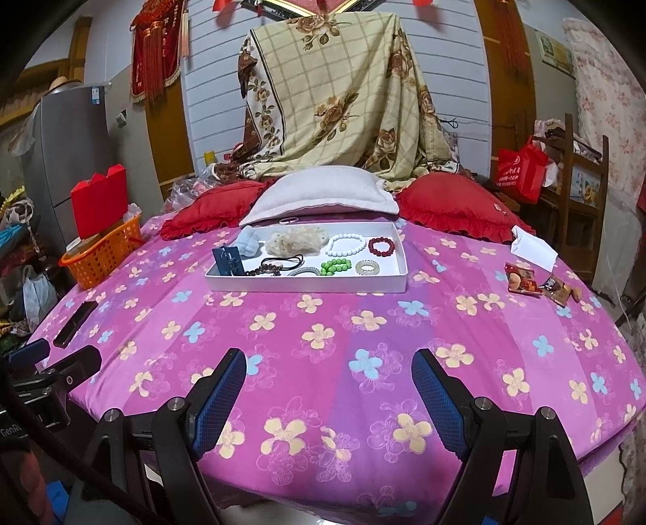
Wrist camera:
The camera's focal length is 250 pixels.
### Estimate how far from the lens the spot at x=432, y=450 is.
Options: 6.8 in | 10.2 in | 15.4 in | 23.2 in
6.8 in

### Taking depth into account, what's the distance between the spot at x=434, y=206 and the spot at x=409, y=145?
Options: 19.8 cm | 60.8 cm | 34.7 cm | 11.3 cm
60.8 cm

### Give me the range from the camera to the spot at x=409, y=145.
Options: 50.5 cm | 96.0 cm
96.0 cm

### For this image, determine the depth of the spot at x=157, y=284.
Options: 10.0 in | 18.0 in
18.0 in

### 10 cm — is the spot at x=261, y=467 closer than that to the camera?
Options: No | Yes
No

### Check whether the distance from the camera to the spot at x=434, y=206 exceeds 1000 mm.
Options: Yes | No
No

